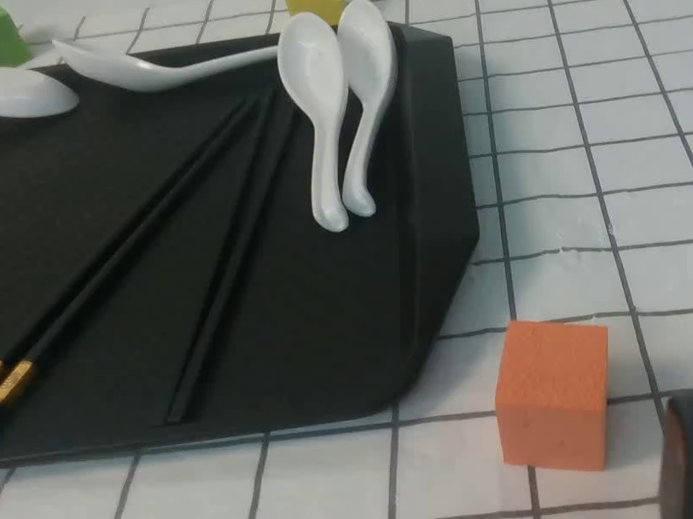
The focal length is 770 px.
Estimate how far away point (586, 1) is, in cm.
45.8
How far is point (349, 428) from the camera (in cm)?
26.5
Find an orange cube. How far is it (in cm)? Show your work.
Pixel: (551, 383)
Endpoints: (549, 467), (553, 324)
Apparent span = √((553 − 549)² + (467 − 324)²) = 143 px
True span ≈ 4.5 cm
Distance = focal length × true span ÷ apparent span = 770 × 4.5 ÷ 143 = 24.2 cm
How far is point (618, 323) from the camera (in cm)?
28.4
